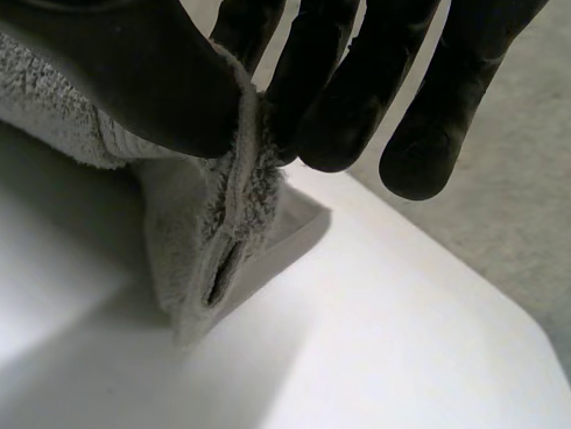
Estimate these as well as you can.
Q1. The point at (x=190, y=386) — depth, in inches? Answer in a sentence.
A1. Along the camera's viewing axis, the point at (x=190, y=386) is 8.1 in out.

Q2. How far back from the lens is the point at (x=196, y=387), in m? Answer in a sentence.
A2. Seen from the camera, the point at (x=196, y=387) lies at a depth of 0.206 m.

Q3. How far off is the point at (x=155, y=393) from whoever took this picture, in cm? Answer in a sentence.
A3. The point at (x=155, y=393) is at a depth of 19.1 cm.

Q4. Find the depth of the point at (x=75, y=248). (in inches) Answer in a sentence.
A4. From the lens, the point at (x=75, y=248) is about 9.1 in away.

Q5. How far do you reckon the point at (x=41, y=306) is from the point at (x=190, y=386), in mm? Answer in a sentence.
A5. The Euclidean distance from the point at (x=41, y=306) to the point at (x=190, y=386) measures 73 mm.

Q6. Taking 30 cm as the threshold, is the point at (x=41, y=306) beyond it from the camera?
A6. Nope.

